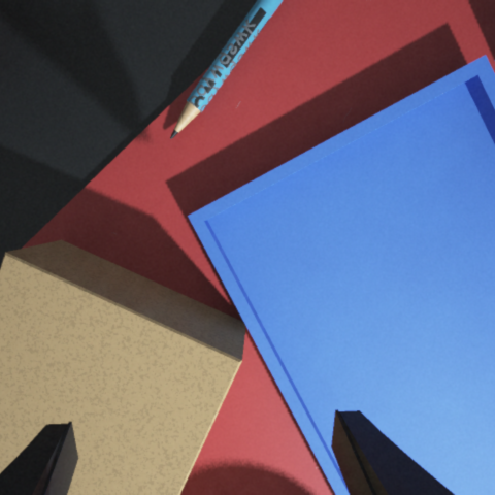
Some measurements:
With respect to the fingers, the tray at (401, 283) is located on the right.
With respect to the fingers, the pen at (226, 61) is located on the right.
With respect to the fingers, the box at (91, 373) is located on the left.
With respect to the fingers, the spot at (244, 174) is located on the right.
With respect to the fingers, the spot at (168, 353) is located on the left.
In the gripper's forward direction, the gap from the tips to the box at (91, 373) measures 4.6 centimeters.
